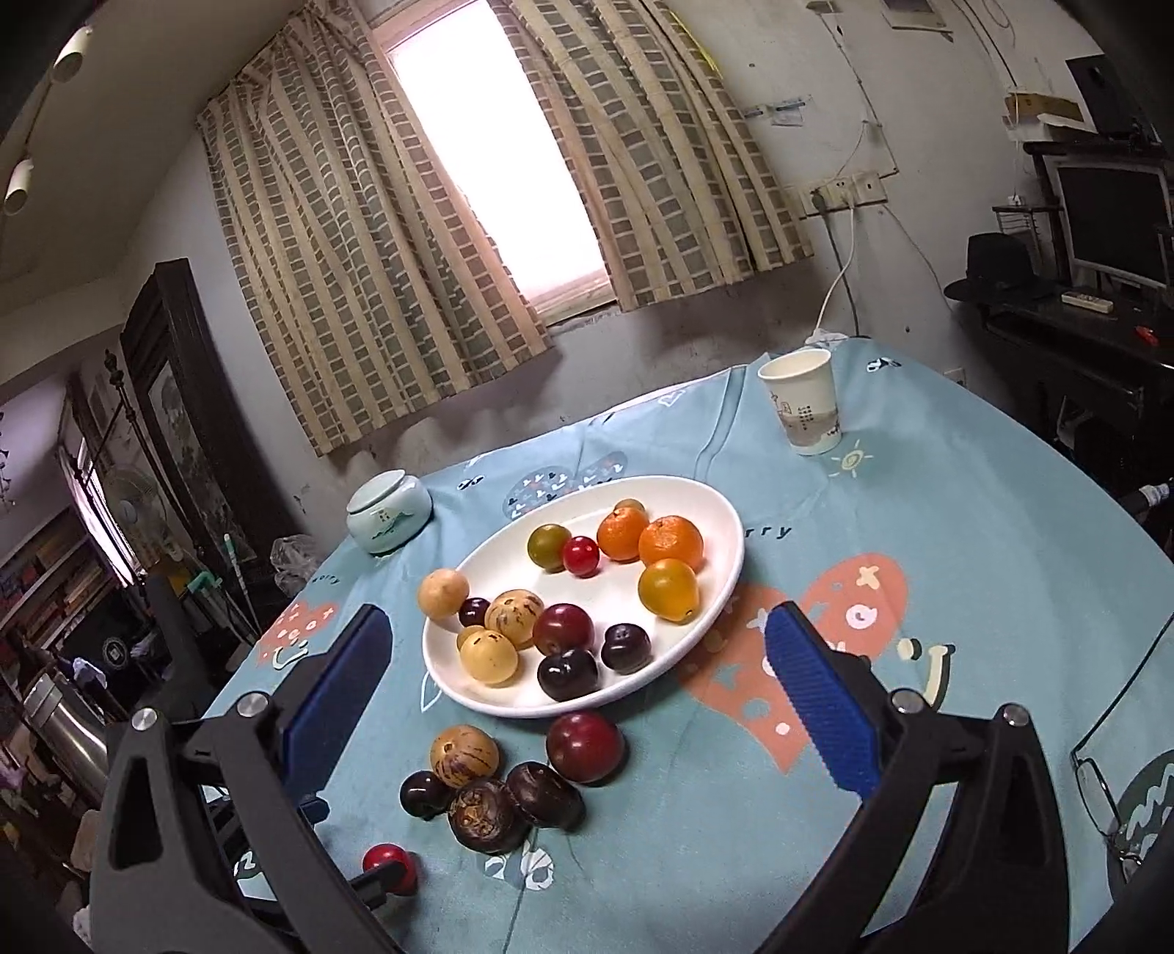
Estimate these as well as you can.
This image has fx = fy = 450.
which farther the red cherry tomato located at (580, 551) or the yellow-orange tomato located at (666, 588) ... The red cherry tomato.
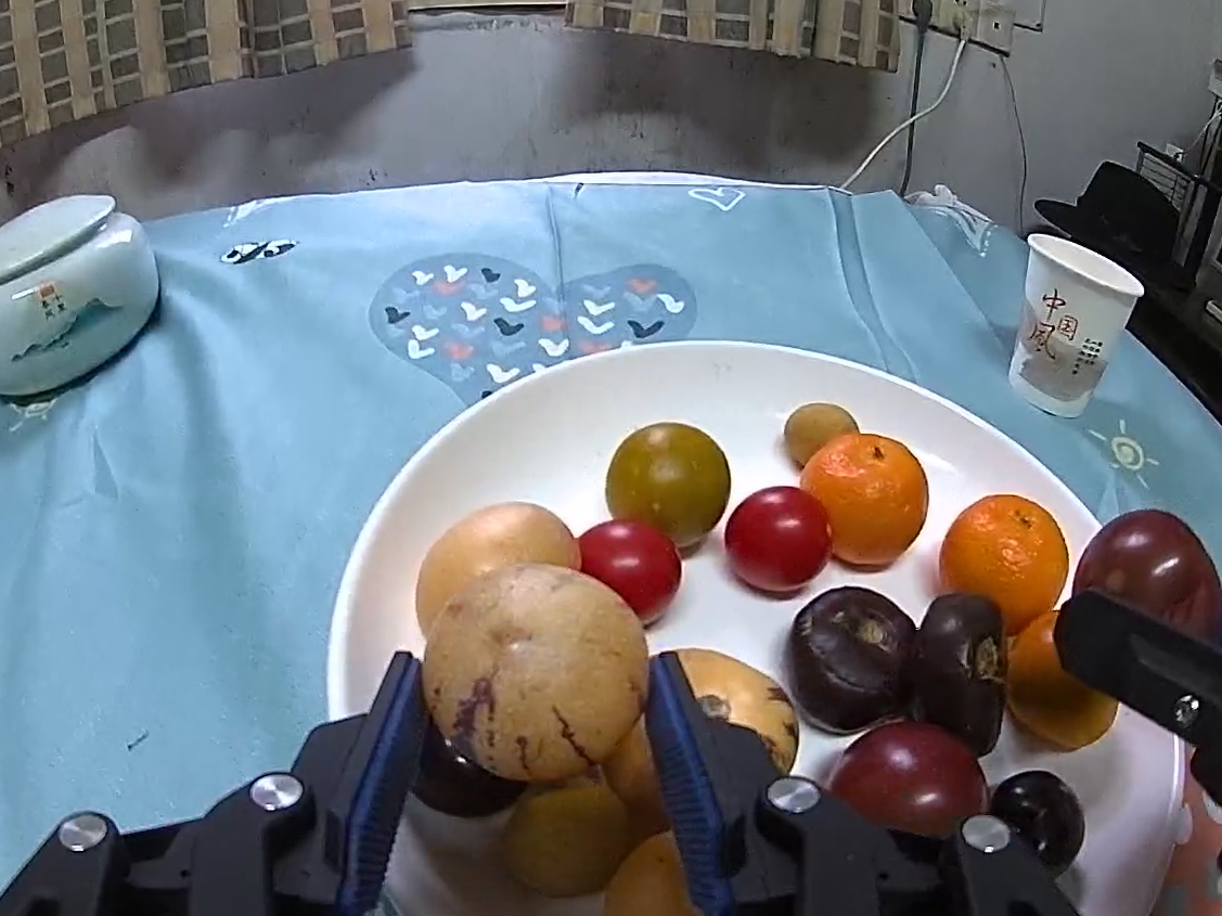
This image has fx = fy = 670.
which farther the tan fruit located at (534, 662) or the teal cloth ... The teal cloth.
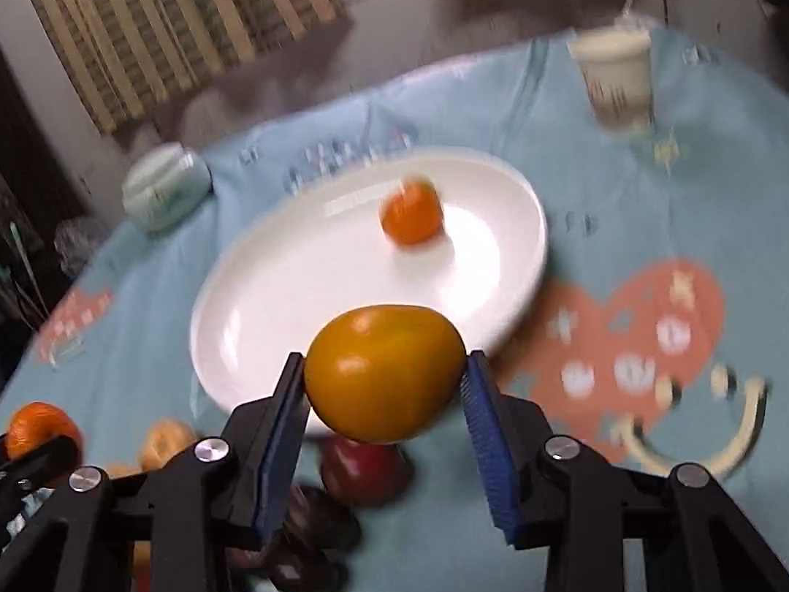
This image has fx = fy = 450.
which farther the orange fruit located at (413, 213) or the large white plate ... The large white plate.
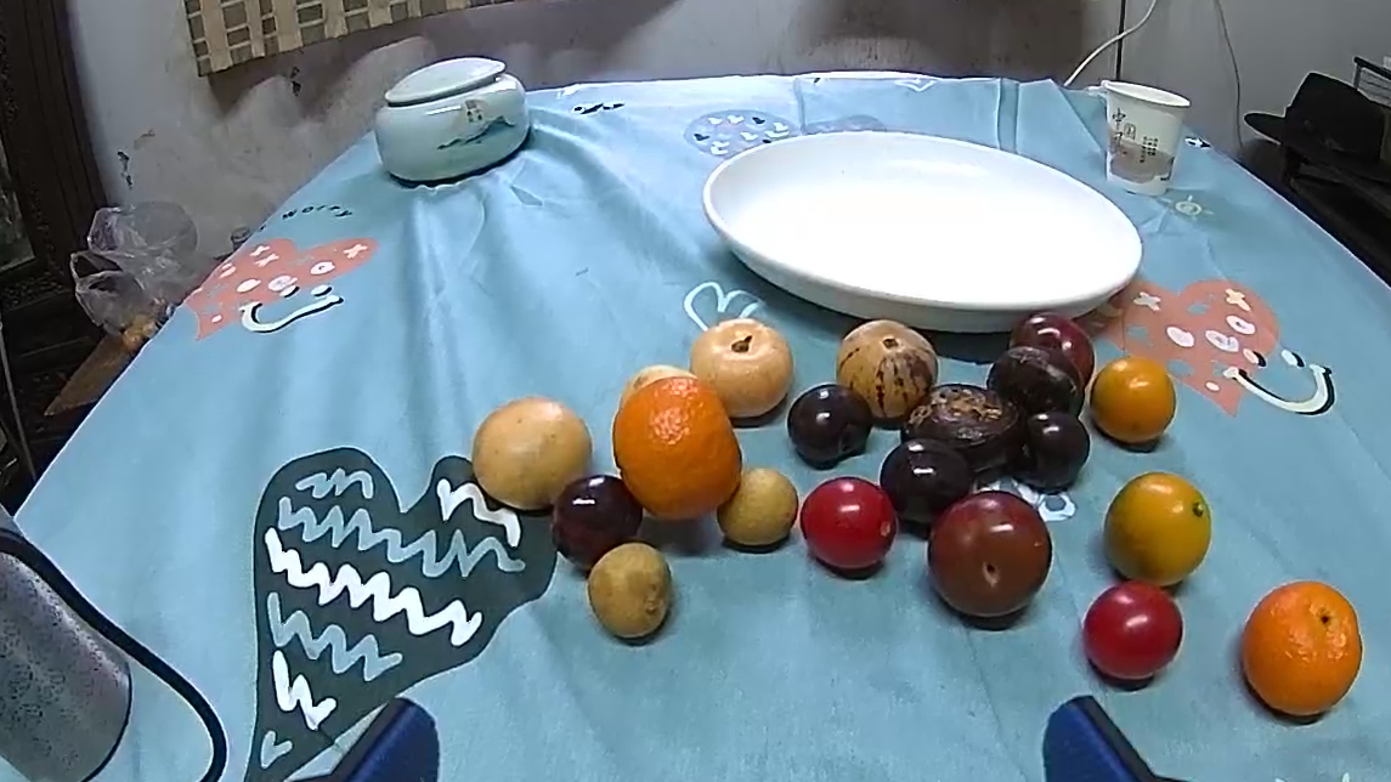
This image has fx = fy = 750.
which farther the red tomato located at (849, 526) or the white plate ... The white plate.
